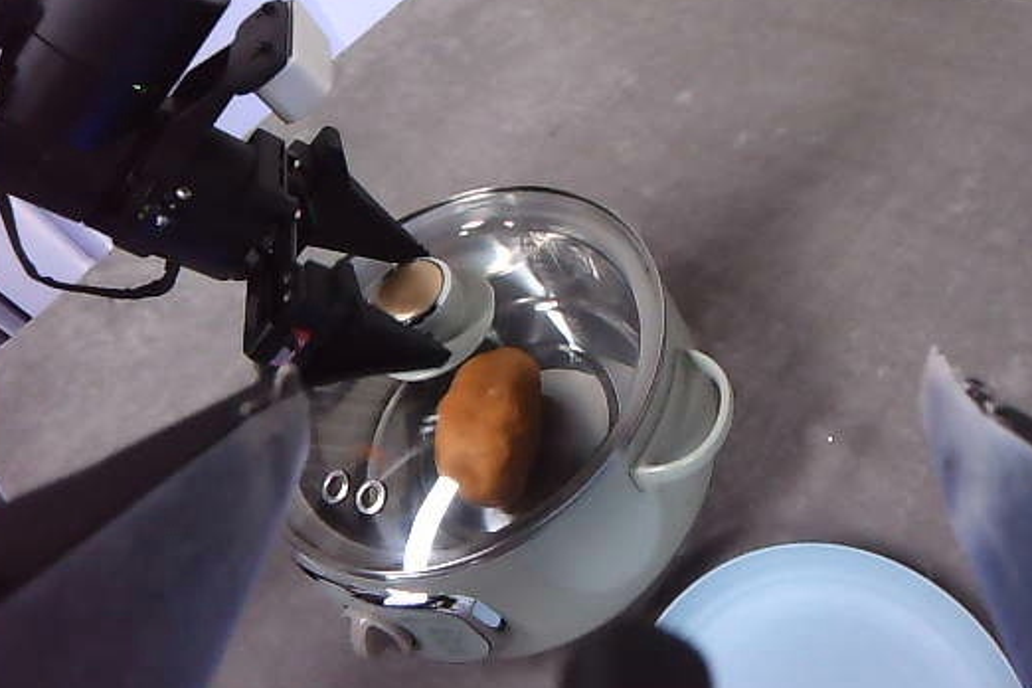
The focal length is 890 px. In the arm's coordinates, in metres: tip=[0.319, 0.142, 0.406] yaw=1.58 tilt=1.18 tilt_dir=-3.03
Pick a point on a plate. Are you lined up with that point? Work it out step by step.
Plate: at (829, 619)
Spot straight below the gripper: below the picture
Offset right in the picture ≈ 0.025 m
Offset up in the picture ≈ 0.112 m
Picture right, in the arm's axes = (cos(yaw), sin(yaw)) = (cos(1.58), sin(1.58)) = (-0.009, 1.000)
Picture up, in the arm's axes = (-sin(yaw), cos(yaw)) = (-1.000, -0.009)
Move = offset right * picture right + offset up * picture up = 0.025 * (-0.009, 1.000) + 0.112 * (-1.000, -0.009) = (-0.112, 0.024) m
Target = tip + move = (0.319, 0.142) + (-0.112, 0.024) = (0.207, 0.166) m
Distance to move = sqrt((-0.112)^2 + 0.024^2) = 0.115 m
Lined up (within 0.02 m)? 0.115 >= 0.02, so no
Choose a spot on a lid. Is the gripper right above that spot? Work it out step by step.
Lid: at (570, 273)
Spot straight below the gripper: below the picture
Offset right in the picture ≈ -0.097 m
Offset up in the picture ≈ 0.291 m
Picture right, in the arm's axes = (cos(yaw), sin(yaw)) = (cos(1.58), sin(1.58)) = (-0.009, 1.000)
Picture up, in the arm's axes = (-sin(yaw), cos(yaw)) = (-1.000, -0.009)
Move = offset right * picture right + offset up * picture up = -0.097 * (-0.009, 1.000) + 0.291 * (-1.000, -0.009) = (-0.290, -0.100) m
Target = tip + move = (0.319, 0.142) + (-0.290, -0.100) = (0.029, 0.042) m
Distance to move = sqrt((-0.290)^2 + (-0.100)^2) = 0.307 m
Lined up (within 0.02 m)? 0.307 >= 0.02, so no
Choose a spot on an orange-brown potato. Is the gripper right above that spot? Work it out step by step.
Orange-brown potato: at (491, 406)
Spot straight below the gripper: below the picture
Offset right in the picture ≈ -0.139 m
Offset up in the picture ≈ 0.203 m
Picture right, in the arm's axes = (cos(yaw), sin(yaw)) = (cos(1.58), sin(1.58)) = (-0.009, 1.000)
Picture up, in the arm's axes = (-sin(yaw), cos(yaw)) = (-1.000, -0.009)
Move = offset right * picture right + offset up * picture up = -0.139 * (-0.009, 1.000) + 0.203 * (-1.000, -0.009) = (-0.202, -0.141) m
Target = tip + move = (0.319, 0.142) + (-0.202, -0.141) = (0.117, 0.001) m
Distance to move = sqrt((-0.202)^2 + (-0.141)^2) = 0.246 m
Lined up (within 0.02 m)? 0.246 >= 0.02, so no
